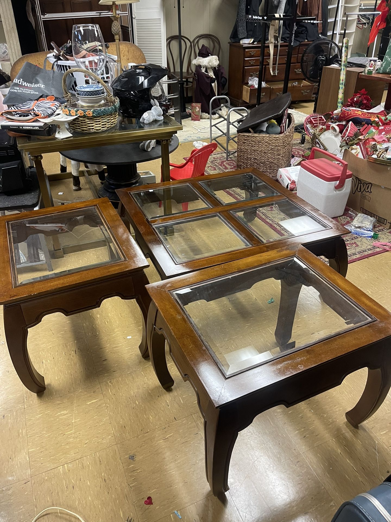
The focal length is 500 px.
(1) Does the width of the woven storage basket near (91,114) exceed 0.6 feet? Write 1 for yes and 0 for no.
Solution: 1
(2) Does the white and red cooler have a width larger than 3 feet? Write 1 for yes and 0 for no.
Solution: 0
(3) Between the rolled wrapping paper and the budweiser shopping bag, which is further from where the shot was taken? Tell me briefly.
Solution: Farther: the rolled wrapping paper
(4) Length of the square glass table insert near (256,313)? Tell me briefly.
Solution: I make the square glass table insert near (256,313) about 1.9 feet.
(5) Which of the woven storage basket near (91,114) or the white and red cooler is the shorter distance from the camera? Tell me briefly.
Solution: Pretty sure it's the woven storage basket.
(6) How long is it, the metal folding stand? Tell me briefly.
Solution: Approximately 1.5 feet.
